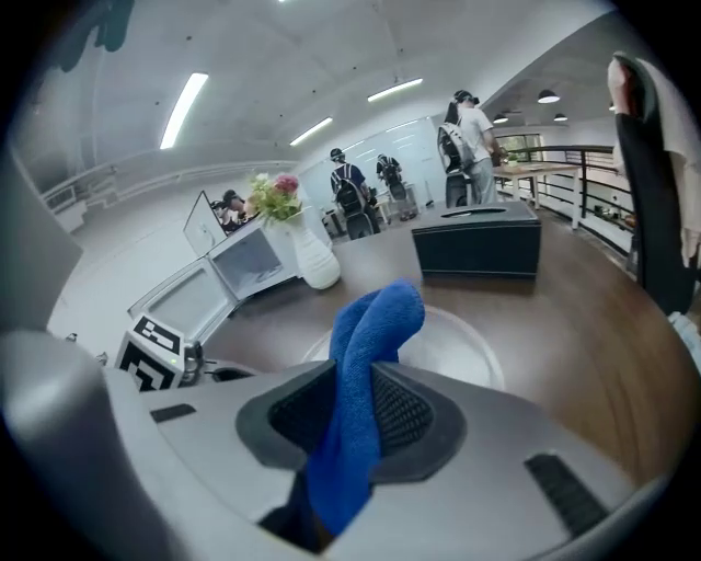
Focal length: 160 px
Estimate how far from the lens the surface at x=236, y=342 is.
38.6 cm.
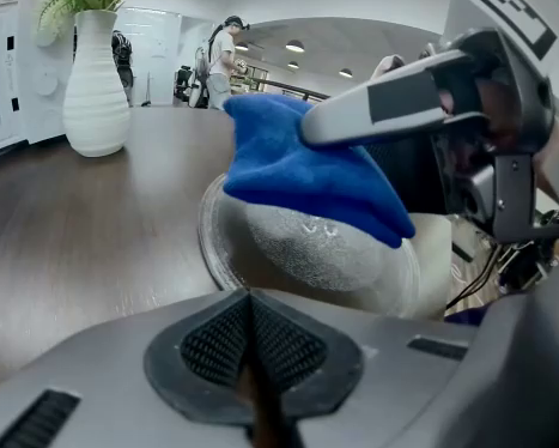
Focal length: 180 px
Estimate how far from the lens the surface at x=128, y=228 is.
12.5 cm.
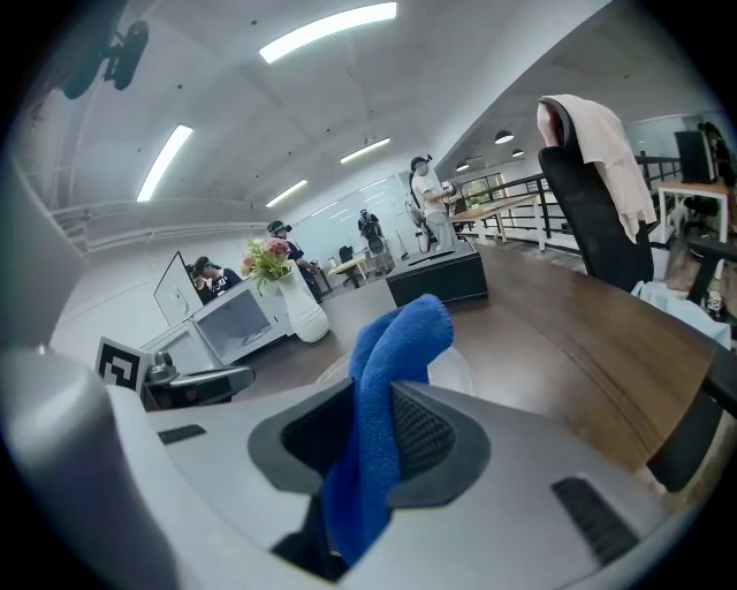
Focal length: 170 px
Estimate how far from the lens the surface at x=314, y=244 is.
494.5 cm.
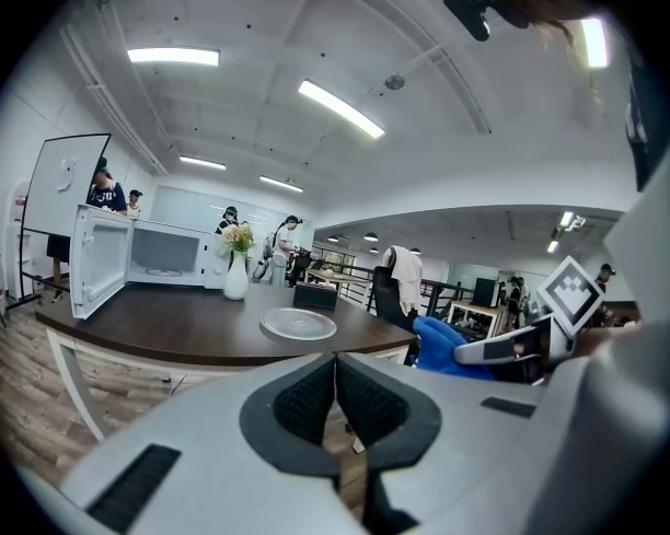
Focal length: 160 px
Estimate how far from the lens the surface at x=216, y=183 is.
403.2 cm.
